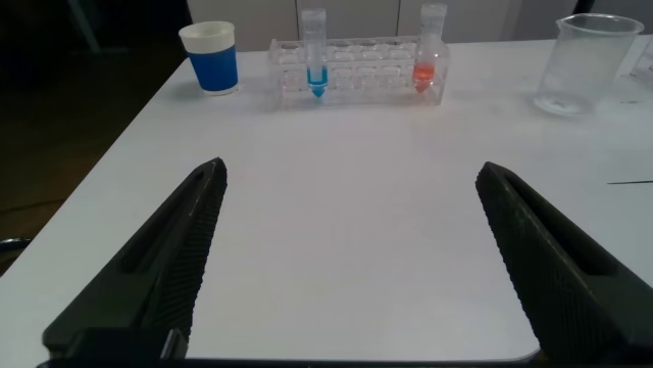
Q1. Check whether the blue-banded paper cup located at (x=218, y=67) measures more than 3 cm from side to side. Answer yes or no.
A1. yes

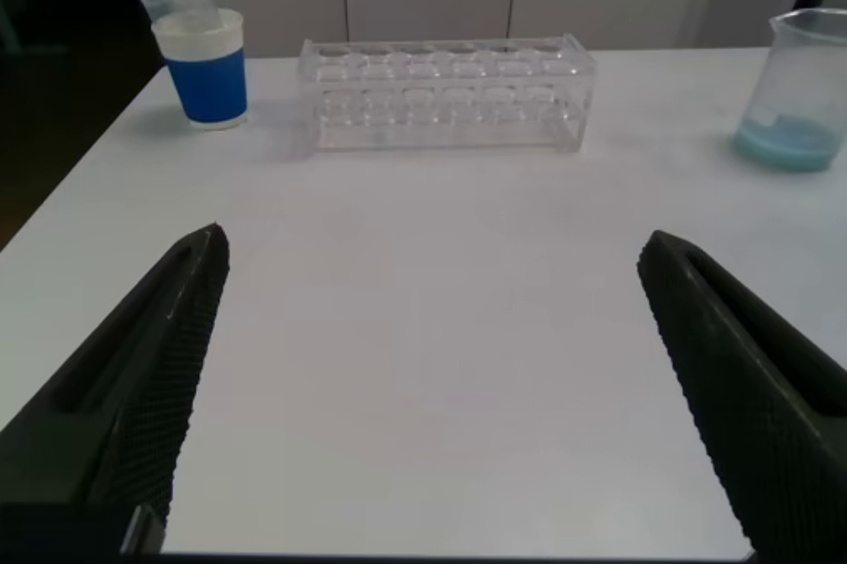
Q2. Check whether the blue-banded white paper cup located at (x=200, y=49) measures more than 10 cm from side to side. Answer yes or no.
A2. no

